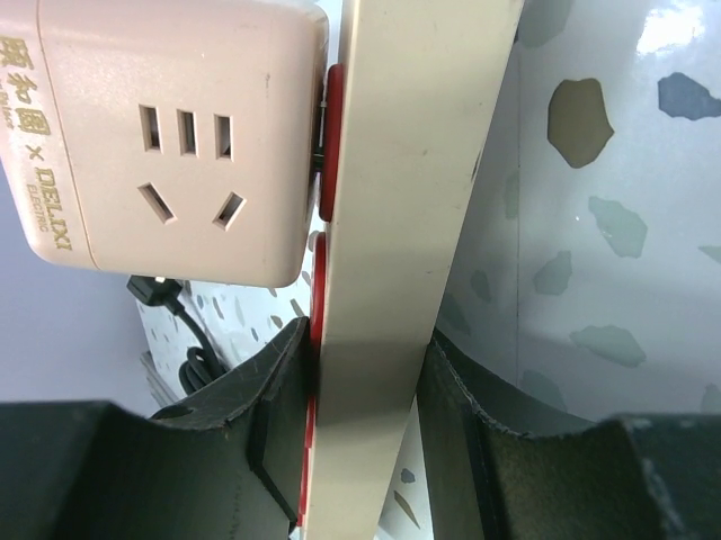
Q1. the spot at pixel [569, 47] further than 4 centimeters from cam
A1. yes

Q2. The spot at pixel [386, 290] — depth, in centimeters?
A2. 10.5 centimeters

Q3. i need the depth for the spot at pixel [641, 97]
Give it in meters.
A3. 0.087 meters

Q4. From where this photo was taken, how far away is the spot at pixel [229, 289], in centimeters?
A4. 30.3 centimeters

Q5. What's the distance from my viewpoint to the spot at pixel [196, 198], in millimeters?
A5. 85 millimeters

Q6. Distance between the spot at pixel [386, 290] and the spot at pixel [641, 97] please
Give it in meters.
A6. 0.066 meters

